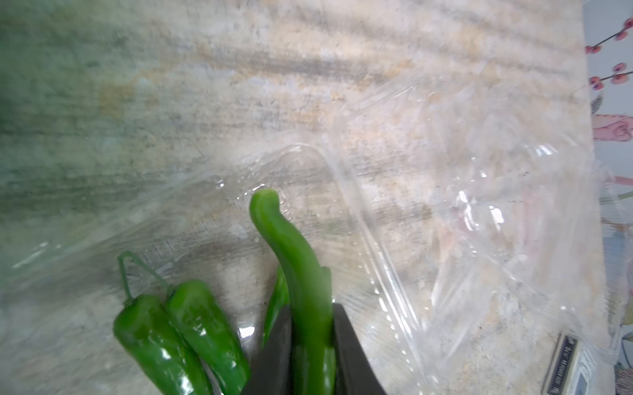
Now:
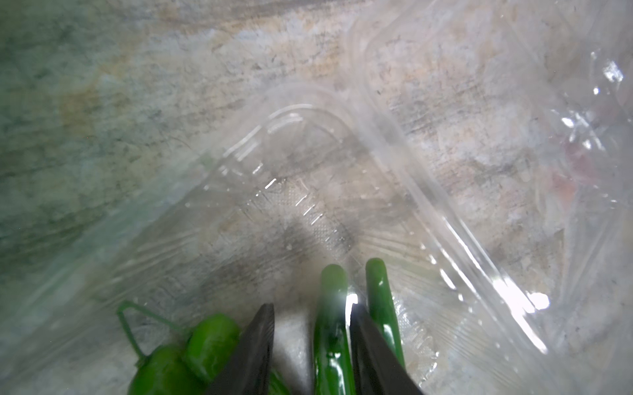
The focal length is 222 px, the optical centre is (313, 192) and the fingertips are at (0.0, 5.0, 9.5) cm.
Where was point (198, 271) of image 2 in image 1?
[180, 245]
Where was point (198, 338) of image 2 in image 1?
[179, 296]
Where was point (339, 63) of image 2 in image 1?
[317, 117]
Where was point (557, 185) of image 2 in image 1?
[446, 234]
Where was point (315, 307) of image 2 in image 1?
[268, 291]
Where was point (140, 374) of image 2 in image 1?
[126, 311]
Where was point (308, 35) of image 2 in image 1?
[299, 92]
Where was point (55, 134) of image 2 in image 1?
[89, 111]
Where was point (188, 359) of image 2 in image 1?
[169, 309]
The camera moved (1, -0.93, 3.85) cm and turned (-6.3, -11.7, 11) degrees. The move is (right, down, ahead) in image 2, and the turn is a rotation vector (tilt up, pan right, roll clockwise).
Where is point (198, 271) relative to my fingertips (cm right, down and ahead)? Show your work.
In image 1: (180, 245)
Lens distortion: small
With the camera's turn undone = (180, 245) rotated by (6.3, 11.7, -11) degrees = (246, 234)
Parallax in x = 246 − 198 = 48 px
Pixels from centre = 246 − 313 = -67 px
Depth = (focal length × move right − pixels from centre × move ahead) / parallax = (222 × 1 − (-67) × 3.85) / 48 = (222 − (-257.95)) / 48 = 479.95 / 48 = 10.0 cm
Right of the camera ≈ -5.2 cm
Down from the camera ≈ 3.3 cm
Offset = (right, down, depth) − fingertips = (-5.2, 3.3, 10.0) − (0.0, 5.0, 9.5) = (-5.2, -1.7, 0.5) cm
Between the fingers? no
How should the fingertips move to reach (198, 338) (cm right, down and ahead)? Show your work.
In image 1: (179, 296)
Lens distortion: small
With the camera's turn undone = (179, 296) rotated by (6.3, 11.7, -11) degrees = (256, 277)
Parallax in y = 277 − 338 = -61 px
Pixels from centre = 277 − 192 = 85 px
Depth = (focal length × move down − pixels from centre × move ahead) / parallax = (222 × (-0.93) − 85 × 3.85) / (-61) = (-206.46 − 327.25) / (-61) = -533.71 / (-61) = 8.7 cm
Right of the camera ≈ -4.5 cm
Down from the camera ≈ 5.4 cm
Offset = (right, down, depth) − fingertips = (-4.5, 5.4, 8.7) − (0.0, 5.0, 9.5) = (-4.5, 0.4, -0.8) cm
Between the fingers? maybe
